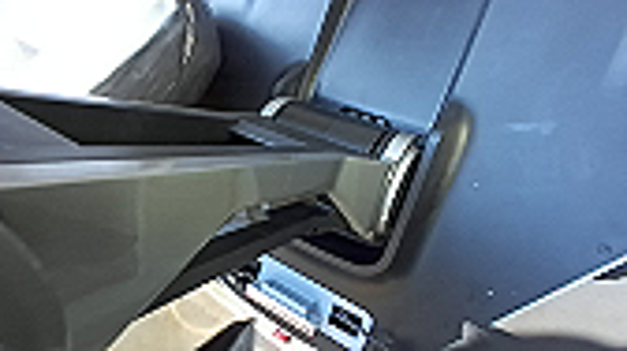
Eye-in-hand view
Is the point at (531, 173) nearer the camera than the point at (166, 214) is?
Answer: no
Compare the depth of the point at (117, 222) and the point at (431, 91); which is closer to the camera?
Answer: the point at (117, 222)
What's the z-distance of the point at (300, 225) from the camera in meters?
Answer: around 0.274 metres
Measure how far the point at (117, 222) and the point at (472, 319) are from each other. Report lengths in meters.
Answer: around 0.394 metres
In this picture, how far from the camera is the point at (591, 136) in meters?
Answer: around 0.335 metres
Could you work out the distance between the point at (300, 225) and the point at (166, 214) in meters?
Answer: around 0.153 metres
What's the camera depth reading for the point at (472, 319) in meters?
Answer: around 0.380 metres
What is the distance between the point at (431, 91) and the point at (591, 136), measured point to point in meters?
Answer: around 0.165 metres
